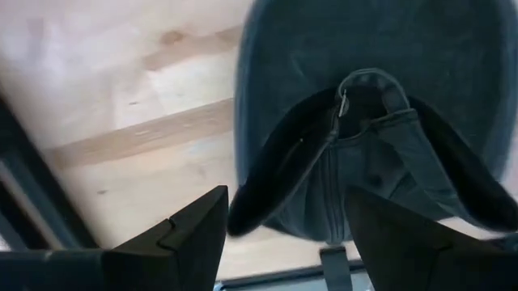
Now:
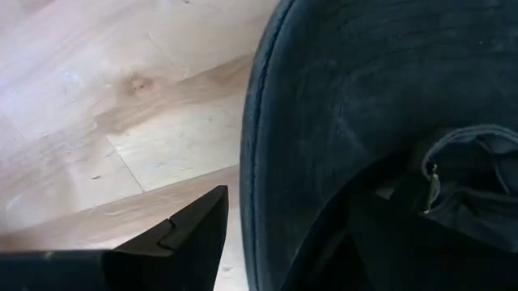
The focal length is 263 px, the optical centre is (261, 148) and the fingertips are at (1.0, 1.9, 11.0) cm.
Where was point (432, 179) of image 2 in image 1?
[343, 97]
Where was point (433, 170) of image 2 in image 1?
[344, 93]
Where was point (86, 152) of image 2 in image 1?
[130, 83]
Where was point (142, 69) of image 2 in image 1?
[178, 28]
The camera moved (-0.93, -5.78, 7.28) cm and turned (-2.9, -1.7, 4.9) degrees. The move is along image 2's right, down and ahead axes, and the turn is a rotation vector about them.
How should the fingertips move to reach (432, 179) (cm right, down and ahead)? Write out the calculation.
Match in image 1: (343, 97)
Lens distortion: small
With the camera's turn undone = (343, 97) rotated by (2.9, 1.7, -4.9) degrees = (347, 75)
Parallax in y = 75 - 179 = -104 px
Pixels from centre = 75 - 148 = -73 px
Depth = (focal length * move down - pixels from centre * move ahead) / parallax = (263 * (-5.78) - (-73) * 7.28) / (-104) = (-1520.14 - (-531.44)) / (-104) = -988.7 / (-104) = 9.5 cm
Right of the camera = (x - centre x) * depth / focal length = (432 - 261) * 9.5 / 263 = 6.2 cm
Down from the camera = (y - centre y) * depth / focal length = (179 - 148) * 9.5 / 263 = 1.1 cm
Offset = (right, down, depth) - fingertips = (6.2, 1.1, 9.5) - (1.0, 1.9, 11.0) = (5.2, -0.8, -1.5) cm
Between the fingers? no
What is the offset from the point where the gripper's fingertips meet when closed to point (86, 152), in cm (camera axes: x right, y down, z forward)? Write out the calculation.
Match in image 1: (130, 83)
Lens distortion: small
With the camera's turn undone = (130, 83) rotated by (2.9, 1.7, -4.9) degrees = (132, 81)
Parallax in y = 81 - 152 = -71 px
Pixels from centre = 81 - 148 = -67 px
Depth = (focal length * move down - pixels from centre * move ahead) / parallax = (263 * (-5.78) - (-67) * 7.28) / (-71) = (-1520.14 - (-487.76)) / (-71) = -1032.38 / (-71) = 14.5 cm
Right of the camera: about -9.8 cm
Down from the camera: about 0.2 cm
Offset = (right, down, depth) - fingertips = (-9.8, 0.2, 14.5) - (1.0, 1.9, 11.0) = (-10.8, -1.7, 3.5) cm
Between the fingers? no
